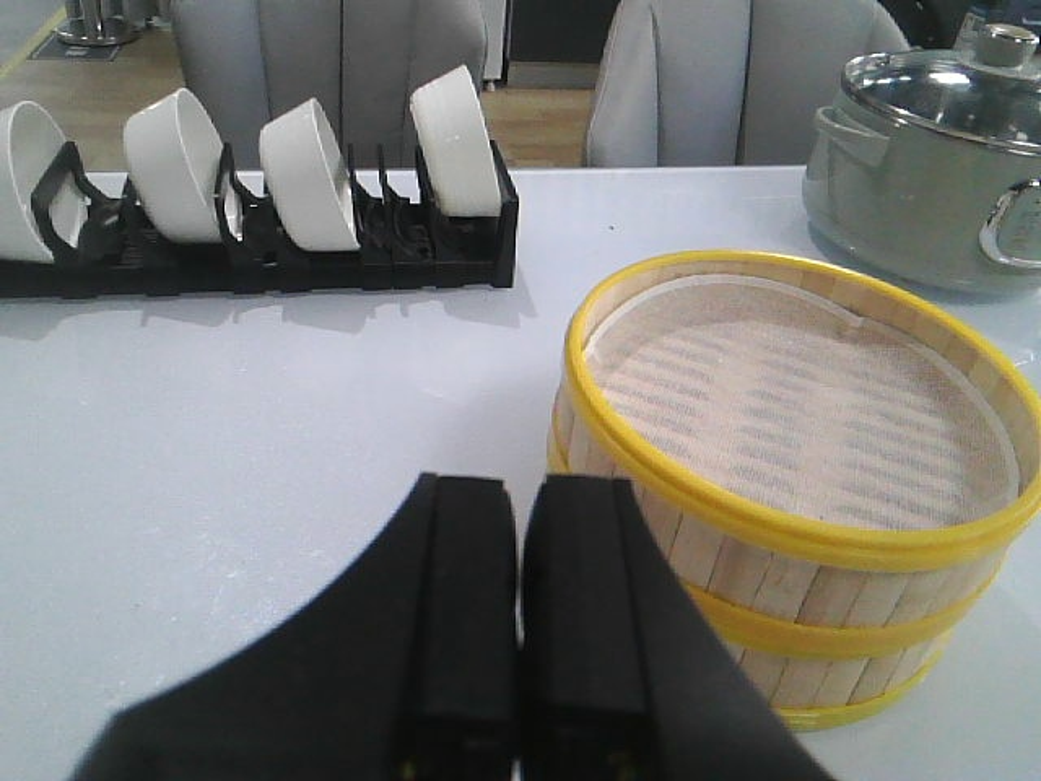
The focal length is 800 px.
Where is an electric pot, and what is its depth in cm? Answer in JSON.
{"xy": [923, 171], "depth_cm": 64.0}
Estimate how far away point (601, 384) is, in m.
0.409
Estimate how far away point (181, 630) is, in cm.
37.9
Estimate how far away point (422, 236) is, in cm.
66.8
